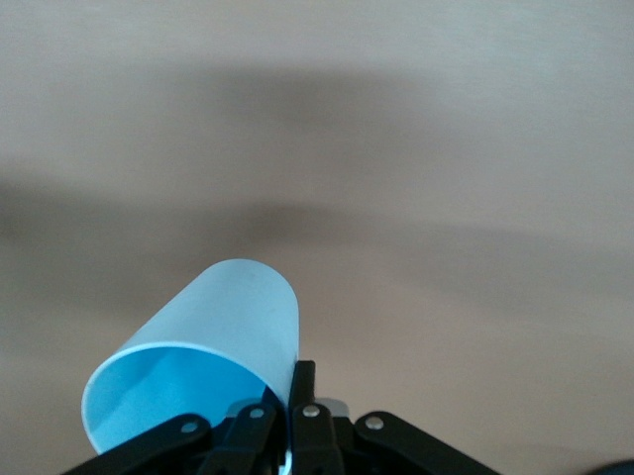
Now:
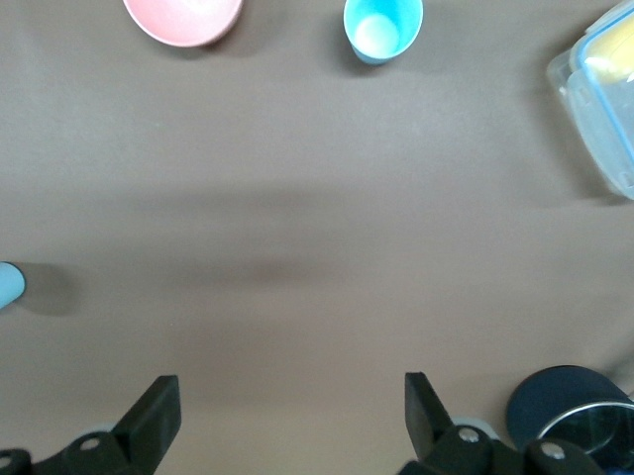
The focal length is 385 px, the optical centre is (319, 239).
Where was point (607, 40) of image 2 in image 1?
out of view
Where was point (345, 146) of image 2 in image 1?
[404, 87]
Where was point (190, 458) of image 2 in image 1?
hidden
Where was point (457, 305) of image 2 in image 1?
[534, 358]
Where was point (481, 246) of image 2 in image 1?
[602, 285]
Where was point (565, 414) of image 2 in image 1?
out of view
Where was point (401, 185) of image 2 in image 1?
[491, 168]
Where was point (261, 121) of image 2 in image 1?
[260, 22]
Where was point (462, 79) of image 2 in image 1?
out of view
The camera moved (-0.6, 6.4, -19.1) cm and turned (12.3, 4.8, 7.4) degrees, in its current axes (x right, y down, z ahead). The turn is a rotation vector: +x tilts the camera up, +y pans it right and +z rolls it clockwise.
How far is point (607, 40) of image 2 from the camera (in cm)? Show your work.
Match in image 1: out of view, so can't triangulate
Estimated depth ≈ 36.5 cm
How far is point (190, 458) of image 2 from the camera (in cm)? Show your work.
Match in image 1: hidden, so can't triangulate
Estimated depth ≈ 60.1 cm
